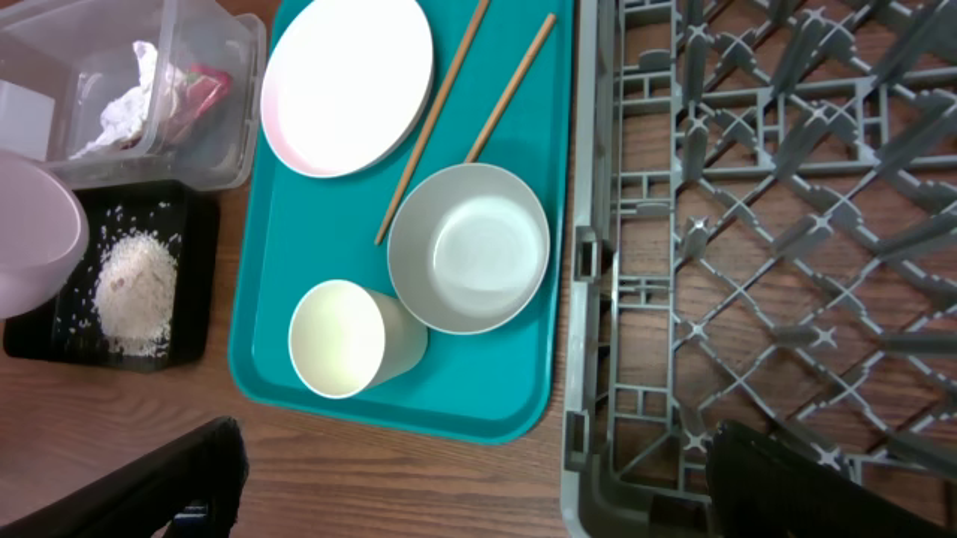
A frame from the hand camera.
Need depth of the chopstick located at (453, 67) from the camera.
404 millimetres
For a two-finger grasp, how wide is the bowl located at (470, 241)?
116 millimetres
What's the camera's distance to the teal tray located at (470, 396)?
368 millimetres
